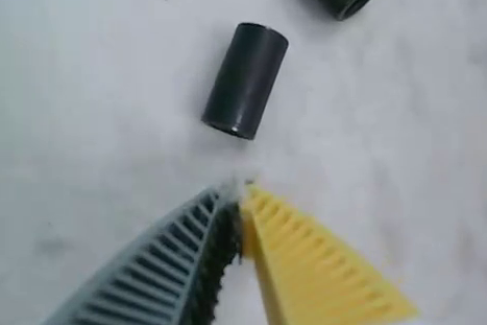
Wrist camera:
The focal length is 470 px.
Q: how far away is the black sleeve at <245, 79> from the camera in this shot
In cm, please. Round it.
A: 14 centimetres
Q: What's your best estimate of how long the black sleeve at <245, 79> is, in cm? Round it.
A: 4 centimetres
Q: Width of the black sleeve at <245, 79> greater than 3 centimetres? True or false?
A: False
